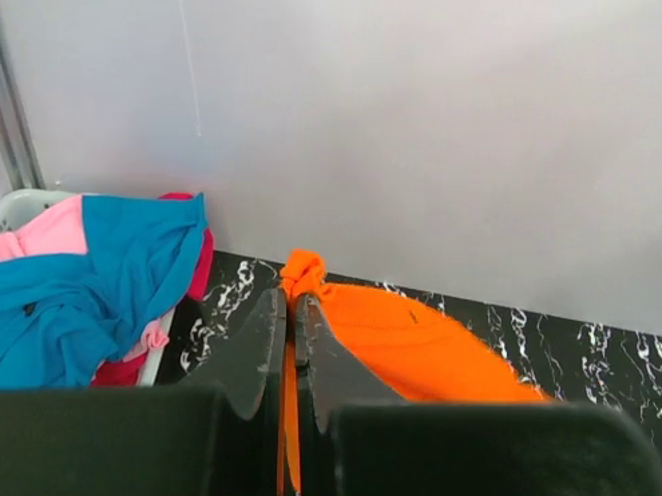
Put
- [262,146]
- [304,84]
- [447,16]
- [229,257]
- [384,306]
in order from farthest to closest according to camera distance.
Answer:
[229,257] > [262,146] > [304,84] > [447,16] > [384,306]

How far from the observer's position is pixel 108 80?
1.890 feet

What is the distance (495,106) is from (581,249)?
0.970 feet

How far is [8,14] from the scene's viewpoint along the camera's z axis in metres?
0.516

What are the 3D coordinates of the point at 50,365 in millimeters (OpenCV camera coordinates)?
(-287, 121, 516)

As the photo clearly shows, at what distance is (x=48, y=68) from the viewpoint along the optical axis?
566mm

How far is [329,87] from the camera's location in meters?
0.571

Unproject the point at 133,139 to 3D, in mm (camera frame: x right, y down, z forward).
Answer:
(-251, -138, 645)

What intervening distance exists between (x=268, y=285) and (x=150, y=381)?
0.270 metres

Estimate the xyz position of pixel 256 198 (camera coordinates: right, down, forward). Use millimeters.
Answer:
(-104, -69, 718)

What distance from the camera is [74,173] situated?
0.697 m

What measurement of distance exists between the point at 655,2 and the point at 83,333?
0.632 m

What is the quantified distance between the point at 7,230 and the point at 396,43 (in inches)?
21.00

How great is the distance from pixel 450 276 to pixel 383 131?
0.308m

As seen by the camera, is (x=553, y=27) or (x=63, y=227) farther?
(x=63, y=227)

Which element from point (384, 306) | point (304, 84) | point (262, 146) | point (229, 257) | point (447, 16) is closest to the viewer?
point (384, 306)

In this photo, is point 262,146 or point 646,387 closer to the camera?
point 262,146

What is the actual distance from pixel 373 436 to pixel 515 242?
0.769 meters

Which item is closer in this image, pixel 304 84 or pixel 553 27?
pixel 553 27

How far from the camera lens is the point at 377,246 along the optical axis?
30.90 inches

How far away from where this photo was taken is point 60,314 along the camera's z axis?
51.3 cm

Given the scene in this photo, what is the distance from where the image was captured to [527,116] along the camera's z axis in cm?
58.9

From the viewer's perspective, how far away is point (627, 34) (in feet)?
1.667
